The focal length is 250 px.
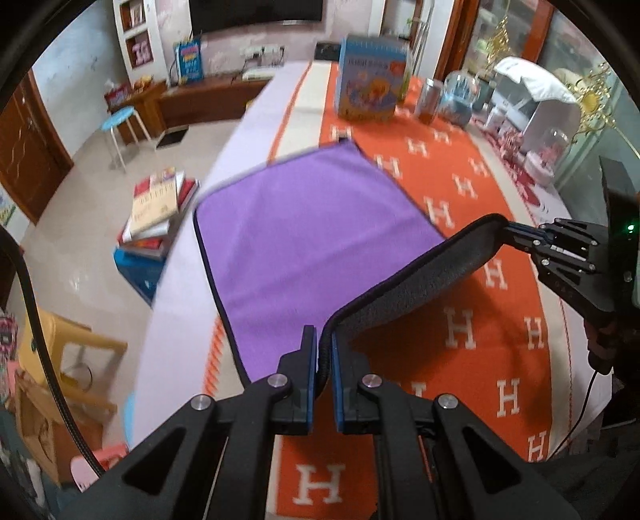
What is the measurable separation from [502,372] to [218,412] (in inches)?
12.28

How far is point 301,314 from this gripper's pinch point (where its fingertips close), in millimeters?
114

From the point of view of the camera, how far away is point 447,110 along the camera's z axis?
468 mm

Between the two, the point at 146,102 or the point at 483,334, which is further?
the point at 146,102

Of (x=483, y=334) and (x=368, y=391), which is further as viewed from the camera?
(x=483, y=334)

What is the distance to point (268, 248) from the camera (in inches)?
10.85

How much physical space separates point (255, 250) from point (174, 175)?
0.536 m

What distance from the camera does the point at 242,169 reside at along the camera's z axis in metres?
0.347

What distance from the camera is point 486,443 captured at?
0.136 ft

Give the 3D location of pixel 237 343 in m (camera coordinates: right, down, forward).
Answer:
(-0.079, 0.071, 0.224)

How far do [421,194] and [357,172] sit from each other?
0.103m

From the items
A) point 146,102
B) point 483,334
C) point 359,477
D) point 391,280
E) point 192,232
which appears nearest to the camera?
point 391,280

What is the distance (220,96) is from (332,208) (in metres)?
1.958

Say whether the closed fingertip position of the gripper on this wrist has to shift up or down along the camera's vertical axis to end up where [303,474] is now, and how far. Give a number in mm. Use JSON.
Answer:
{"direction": "down", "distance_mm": 155}

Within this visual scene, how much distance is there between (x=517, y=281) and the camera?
0.923ft

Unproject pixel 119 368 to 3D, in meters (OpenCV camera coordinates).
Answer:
(-0.971, 0.475, 0.831)

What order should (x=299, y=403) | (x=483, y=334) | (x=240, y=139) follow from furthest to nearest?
(x=240, y=139), (x=483, y=334), (x=299, y=403)

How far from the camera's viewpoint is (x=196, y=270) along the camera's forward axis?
10.40 inches

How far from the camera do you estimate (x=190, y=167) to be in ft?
4.739

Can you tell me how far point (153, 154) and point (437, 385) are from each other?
227.0 centimetres

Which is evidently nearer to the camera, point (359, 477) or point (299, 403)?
point (299, 403)

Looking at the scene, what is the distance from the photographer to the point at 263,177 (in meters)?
0.331

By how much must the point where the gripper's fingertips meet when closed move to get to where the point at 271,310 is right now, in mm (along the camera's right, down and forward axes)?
(-47, 5, 112)

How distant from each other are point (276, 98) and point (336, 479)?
70.2 cm

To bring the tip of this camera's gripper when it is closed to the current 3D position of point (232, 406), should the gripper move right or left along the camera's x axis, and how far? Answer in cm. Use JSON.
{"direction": "left", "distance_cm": 2.6}

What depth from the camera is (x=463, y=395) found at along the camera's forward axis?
0.209 m

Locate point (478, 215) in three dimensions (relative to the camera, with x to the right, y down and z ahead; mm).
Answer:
(263, -92, 335)
